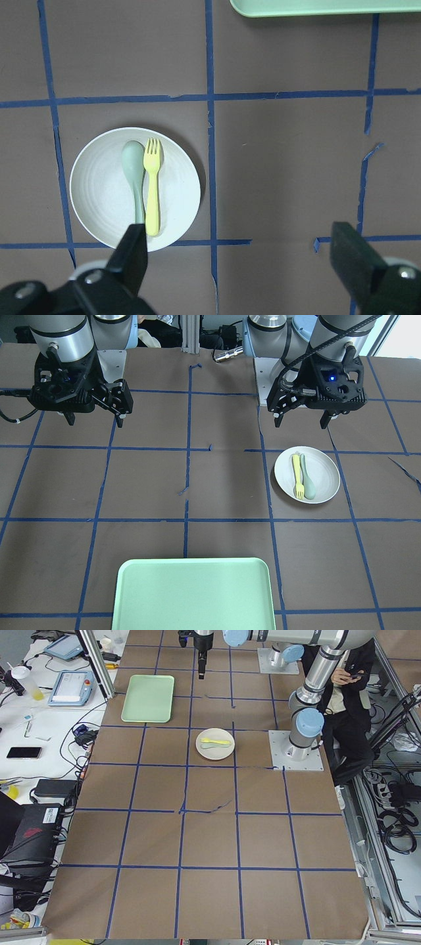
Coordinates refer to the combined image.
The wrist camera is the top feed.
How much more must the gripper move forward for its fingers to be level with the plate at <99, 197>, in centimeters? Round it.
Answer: 31 centimeters.
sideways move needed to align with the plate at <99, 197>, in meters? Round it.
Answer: 0.20 meters to the left.
